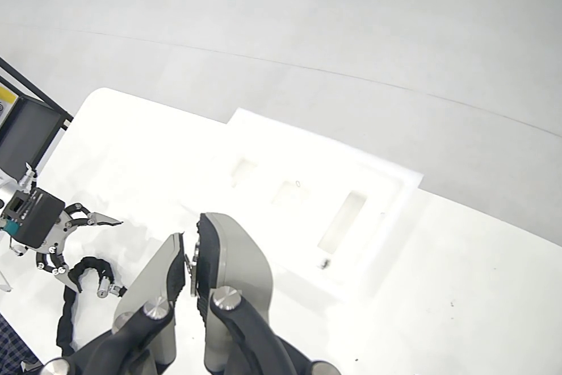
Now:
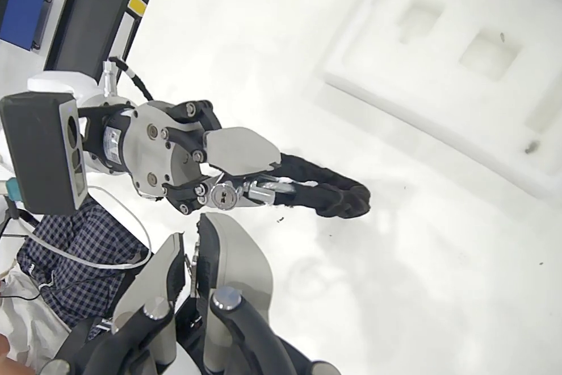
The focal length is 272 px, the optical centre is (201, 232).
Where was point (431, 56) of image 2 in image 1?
[253, 195]
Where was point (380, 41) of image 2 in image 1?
[220, 183]
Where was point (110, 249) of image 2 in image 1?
[0, 352]
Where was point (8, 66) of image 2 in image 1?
out of view
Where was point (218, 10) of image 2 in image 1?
[116, 148]
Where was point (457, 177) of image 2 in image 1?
[284, 285]
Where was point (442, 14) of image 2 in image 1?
[260, 166]
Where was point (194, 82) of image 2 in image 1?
[92, 199]
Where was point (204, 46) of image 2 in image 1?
[102, 172]
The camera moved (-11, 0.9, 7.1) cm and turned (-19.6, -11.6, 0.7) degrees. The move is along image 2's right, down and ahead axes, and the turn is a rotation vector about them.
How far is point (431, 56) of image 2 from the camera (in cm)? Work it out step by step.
Match in image 1: (253, 195)
Lens distortion: too large to triangulate
Estimated depth ≈ 29.9 cm
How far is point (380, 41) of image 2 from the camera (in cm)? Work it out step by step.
Match in image 1: (220, 183)
Lens distortion: too large to triangulate
Estimated depth ≈ 32.3 cm
